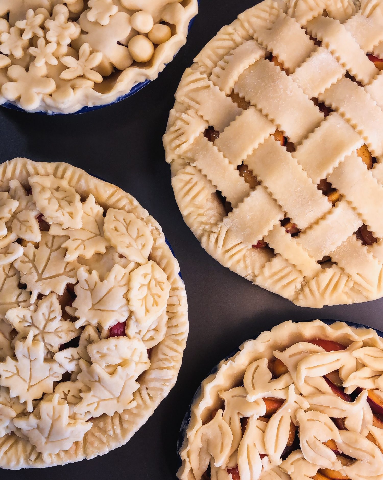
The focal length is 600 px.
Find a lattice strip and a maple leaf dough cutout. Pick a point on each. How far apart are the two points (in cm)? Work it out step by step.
Lattice strip: pixel (288, 183), depth ~ 49.5 cm
Maple leaf dough cutout: pixel (52, 426), depth ~ 46.6 cm
Gap in the image plane ~ 26.8 cm
Depth gap = 49.5 - 46.6 = 2.9 cm
Total distance = sqrt(gap in the image plane**2 + depth gap**2) = sqrt(26.8**2 + 2.9**2) = 27.0 cm
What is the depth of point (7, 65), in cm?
48.8
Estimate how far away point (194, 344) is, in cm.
58.0
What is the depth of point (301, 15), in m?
0.508
